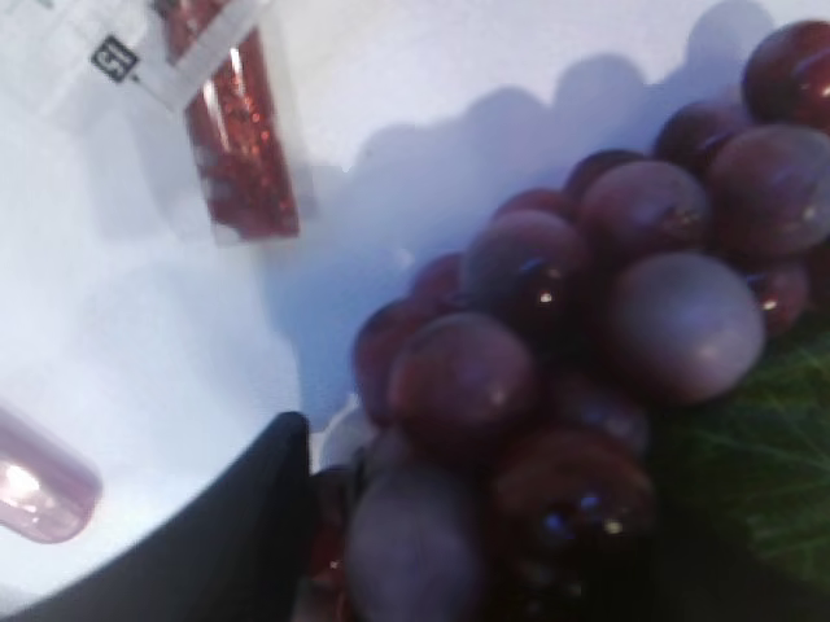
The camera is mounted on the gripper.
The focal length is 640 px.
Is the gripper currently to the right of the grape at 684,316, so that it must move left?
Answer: No
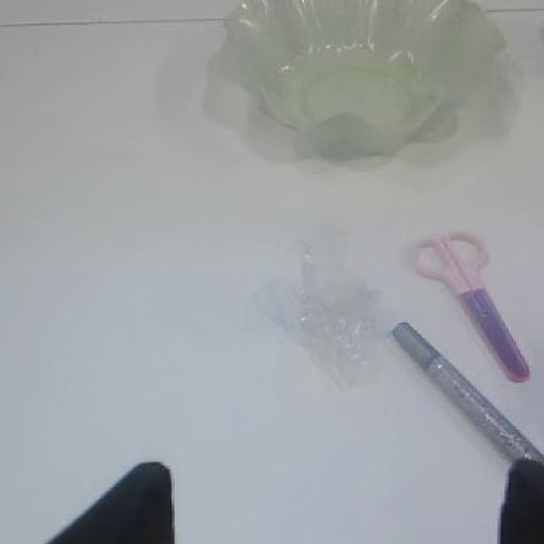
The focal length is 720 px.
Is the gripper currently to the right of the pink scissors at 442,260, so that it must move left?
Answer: No
